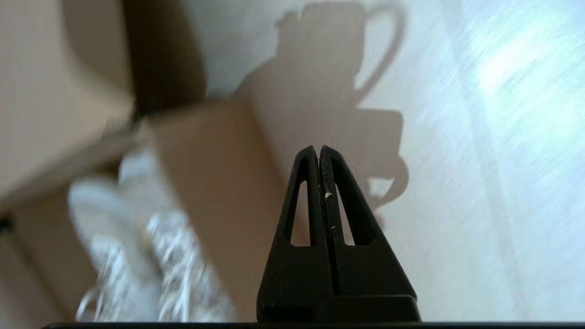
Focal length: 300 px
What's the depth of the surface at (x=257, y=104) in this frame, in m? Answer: 0.261 metres
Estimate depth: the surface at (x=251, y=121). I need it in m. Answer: 0.266 metres
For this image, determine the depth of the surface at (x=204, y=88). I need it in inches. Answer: 10.9 inches
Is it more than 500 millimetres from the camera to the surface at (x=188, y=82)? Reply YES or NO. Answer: NO
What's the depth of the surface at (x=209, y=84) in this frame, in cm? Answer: 27.4 centimetres
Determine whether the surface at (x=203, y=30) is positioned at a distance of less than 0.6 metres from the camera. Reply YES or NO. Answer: YES
